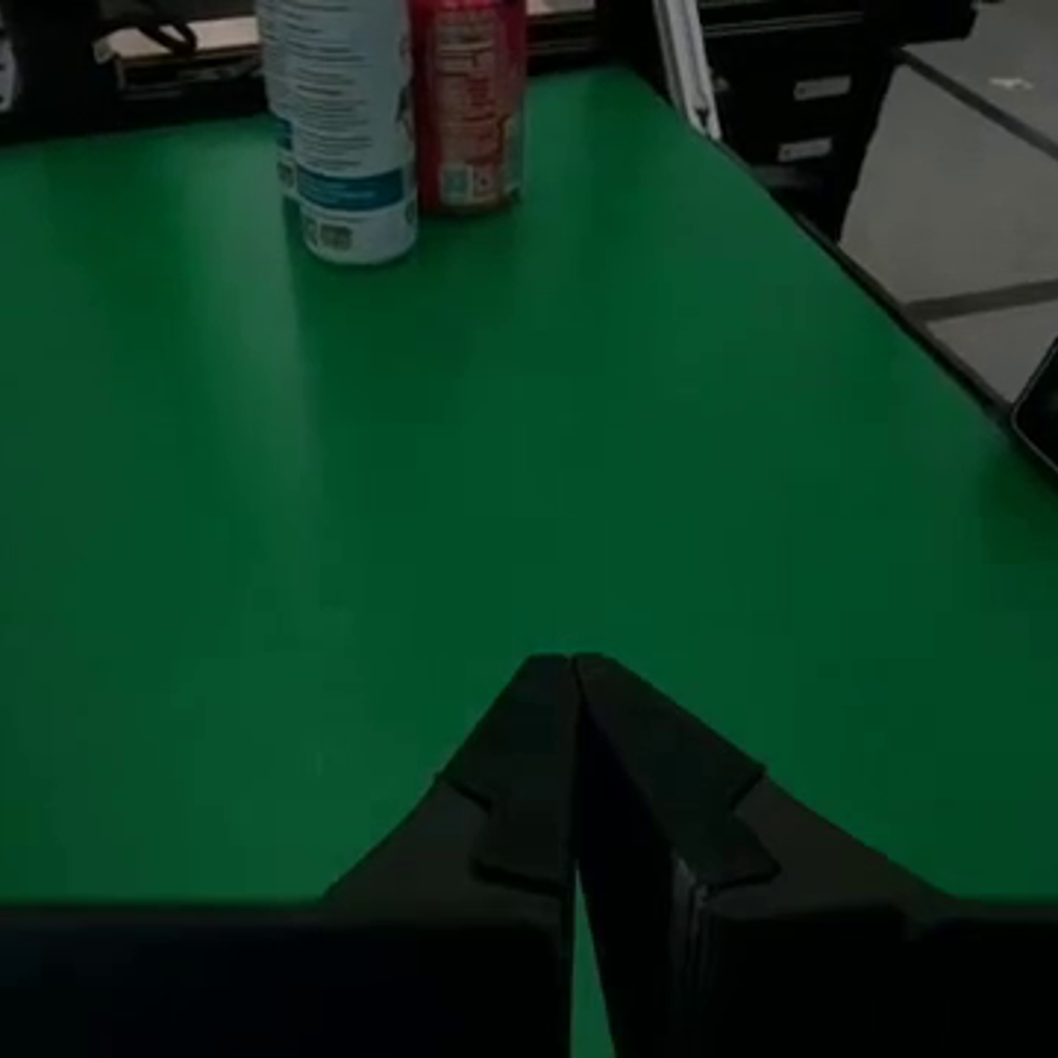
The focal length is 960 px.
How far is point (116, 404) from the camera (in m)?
0.395
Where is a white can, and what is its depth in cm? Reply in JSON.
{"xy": [351, 236], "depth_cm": 44.9}
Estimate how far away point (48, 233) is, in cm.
49.0
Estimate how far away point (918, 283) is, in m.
1.995
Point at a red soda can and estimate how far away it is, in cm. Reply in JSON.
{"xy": [474, 54], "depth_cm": 44.1}
